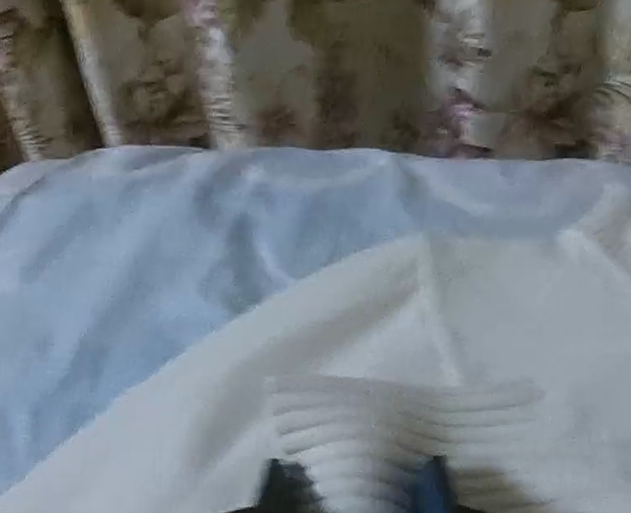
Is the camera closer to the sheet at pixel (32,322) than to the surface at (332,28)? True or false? true
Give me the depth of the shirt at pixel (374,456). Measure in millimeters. Approximately 126 millimeters.
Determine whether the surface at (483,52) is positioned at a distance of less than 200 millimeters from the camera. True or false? false
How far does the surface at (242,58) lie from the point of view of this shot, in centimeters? The camera is 41.3 centimeters from the surface at (242,58).
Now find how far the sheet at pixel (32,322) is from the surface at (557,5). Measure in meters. About 0.465 meters, straight-line.
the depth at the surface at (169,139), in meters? 0.560 meters or so.
